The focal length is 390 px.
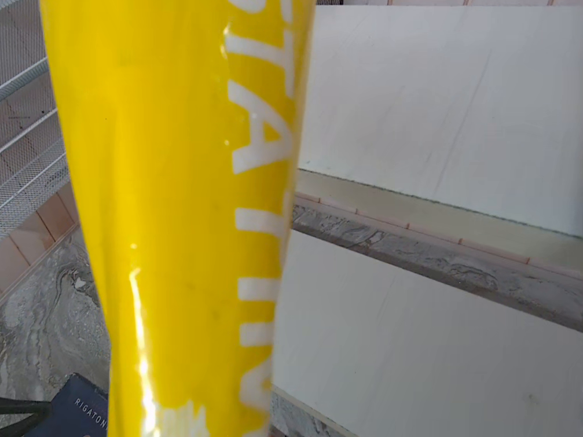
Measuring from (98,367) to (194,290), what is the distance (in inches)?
20.94

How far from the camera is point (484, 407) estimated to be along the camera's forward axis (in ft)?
1.369

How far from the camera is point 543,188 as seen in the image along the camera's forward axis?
196 millimetres

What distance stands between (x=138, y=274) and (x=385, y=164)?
170 millimetres

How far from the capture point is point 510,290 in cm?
58.1

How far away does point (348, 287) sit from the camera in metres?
0.503

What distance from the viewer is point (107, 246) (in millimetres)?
63

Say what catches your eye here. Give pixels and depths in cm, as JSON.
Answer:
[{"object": "yellow PASTATIME bag", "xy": [170, 123], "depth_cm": 6.0}]

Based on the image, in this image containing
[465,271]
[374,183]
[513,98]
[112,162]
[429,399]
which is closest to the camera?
[112,162]

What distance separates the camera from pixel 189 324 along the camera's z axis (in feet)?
0.192

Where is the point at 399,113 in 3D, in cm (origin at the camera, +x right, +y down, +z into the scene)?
(5.5, -5.4, 23.9)

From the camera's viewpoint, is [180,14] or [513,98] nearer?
[180,14]

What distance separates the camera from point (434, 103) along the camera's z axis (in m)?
0.244

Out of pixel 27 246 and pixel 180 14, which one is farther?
pixel 27 246

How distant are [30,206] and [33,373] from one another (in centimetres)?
23.3

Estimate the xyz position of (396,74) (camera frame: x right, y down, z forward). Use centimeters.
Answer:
(6.0, -8.4, 26.9)

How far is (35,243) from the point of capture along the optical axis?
26.07 inches

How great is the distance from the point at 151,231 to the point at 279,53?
3.6cm
